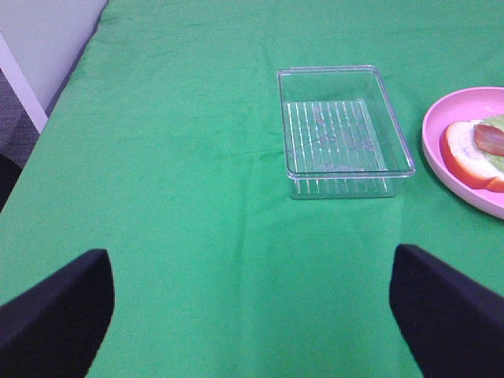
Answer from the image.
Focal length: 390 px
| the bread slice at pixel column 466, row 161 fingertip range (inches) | 16 |
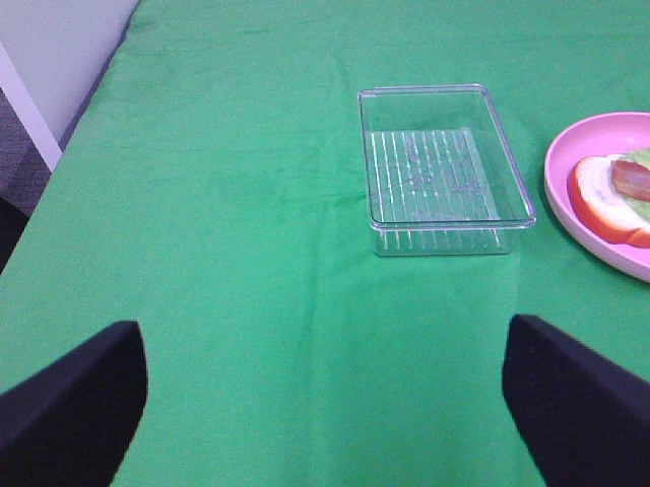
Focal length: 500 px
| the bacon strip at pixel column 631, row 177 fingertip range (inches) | 17 |
